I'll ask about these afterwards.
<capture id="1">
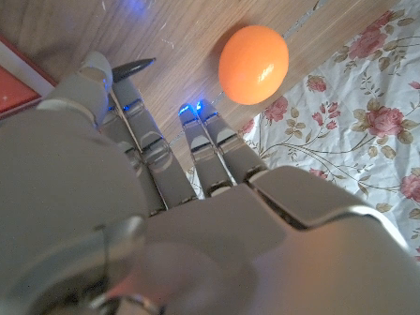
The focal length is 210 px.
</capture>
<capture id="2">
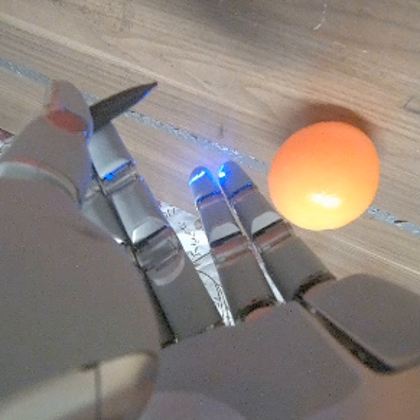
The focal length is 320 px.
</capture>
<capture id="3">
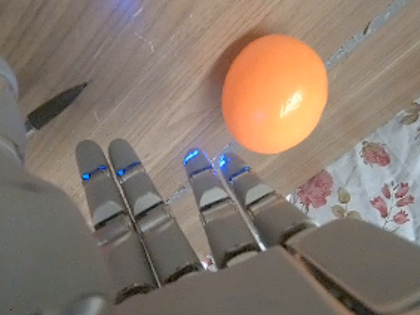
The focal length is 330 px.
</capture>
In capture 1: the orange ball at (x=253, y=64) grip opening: 7.0 centimetres.
